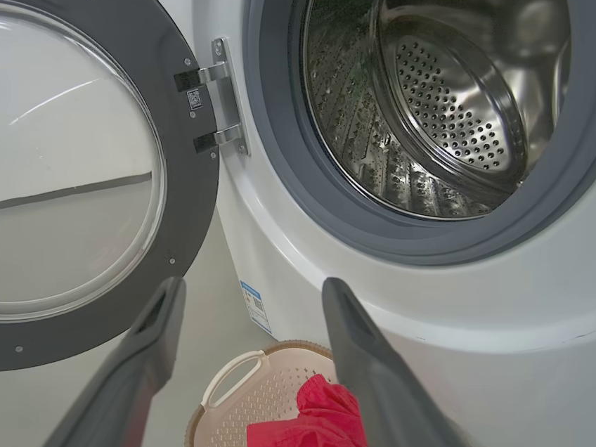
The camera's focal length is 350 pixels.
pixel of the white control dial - Not in the image.
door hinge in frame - Yes.
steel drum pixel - (447,98)
